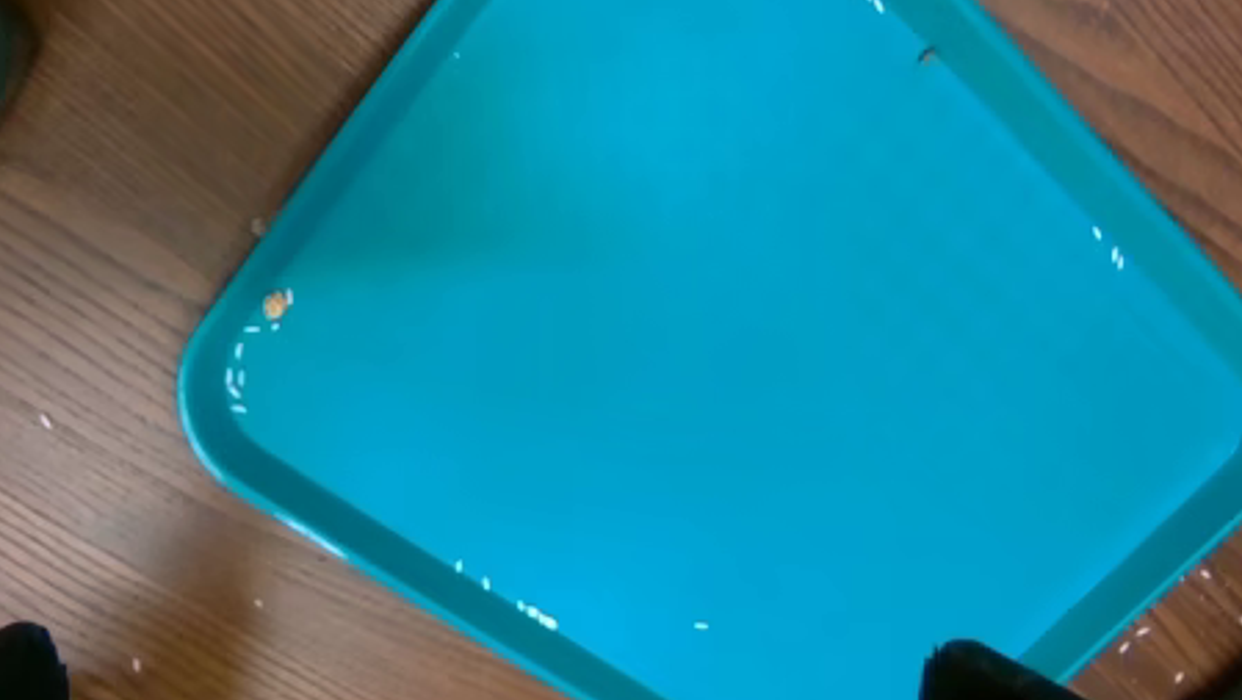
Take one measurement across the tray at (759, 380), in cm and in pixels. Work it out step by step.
Physical size ~ 30.3 cm
Edge pixels: (532, 669), (1009, 45)
Apparent size = sqrt((1009 - 532)**2 + (669 - 45)**2) = 785 px
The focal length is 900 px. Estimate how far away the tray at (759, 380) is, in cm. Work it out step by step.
Depth = focal length * physical size / apparent size = 900 * 30.3 / 785 = 34.7 cm
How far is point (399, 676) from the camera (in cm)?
39.4
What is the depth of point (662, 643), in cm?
40.3
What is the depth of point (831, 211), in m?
0.34
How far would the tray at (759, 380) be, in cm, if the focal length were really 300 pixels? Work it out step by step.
Depth = focal length * physical size / apparent size = 300 * 30.3 / 785 = 11.6 cm
